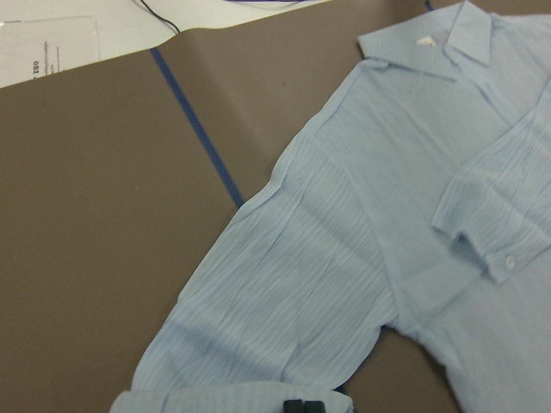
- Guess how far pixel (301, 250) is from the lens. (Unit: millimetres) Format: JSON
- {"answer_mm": 399}
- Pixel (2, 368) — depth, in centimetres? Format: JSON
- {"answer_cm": 31.8}
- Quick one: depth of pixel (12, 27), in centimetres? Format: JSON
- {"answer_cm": 62.6}
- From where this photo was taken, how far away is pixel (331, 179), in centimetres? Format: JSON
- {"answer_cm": 45.2}
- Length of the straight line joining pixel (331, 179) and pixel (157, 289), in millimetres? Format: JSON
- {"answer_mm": 219}
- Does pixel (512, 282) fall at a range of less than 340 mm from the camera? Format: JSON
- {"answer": false}
